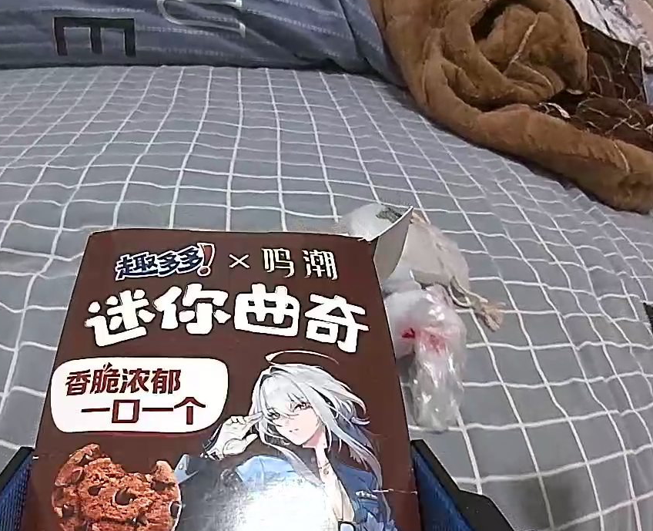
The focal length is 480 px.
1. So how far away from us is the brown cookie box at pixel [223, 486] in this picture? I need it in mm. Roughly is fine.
Approx. 88 millimetres.
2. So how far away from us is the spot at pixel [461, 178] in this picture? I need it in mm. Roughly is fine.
Approx. 591 millimetres.
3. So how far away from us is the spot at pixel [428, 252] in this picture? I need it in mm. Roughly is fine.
Approx. 361 millimetres.
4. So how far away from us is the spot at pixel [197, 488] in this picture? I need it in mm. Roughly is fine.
Approx. 87 millimetres.
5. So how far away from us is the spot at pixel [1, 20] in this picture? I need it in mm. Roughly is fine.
Approx. 653 millimetres.
